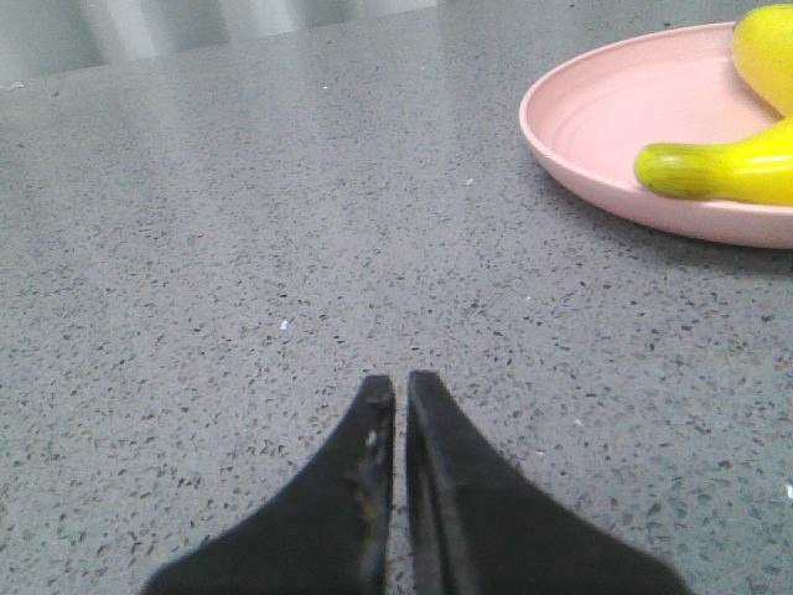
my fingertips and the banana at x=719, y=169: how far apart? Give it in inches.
approximately 5.4 inches
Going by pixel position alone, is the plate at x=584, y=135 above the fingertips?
yes
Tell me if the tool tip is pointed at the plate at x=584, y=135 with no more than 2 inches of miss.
no
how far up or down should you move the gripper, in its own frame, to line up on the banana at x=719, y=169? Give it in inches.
up: 1.4 inches
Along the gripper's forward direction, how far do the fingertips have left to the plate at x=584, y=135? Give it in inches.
approximately 8.3 inches
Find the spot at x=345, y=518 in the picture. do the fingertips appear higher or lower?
higher
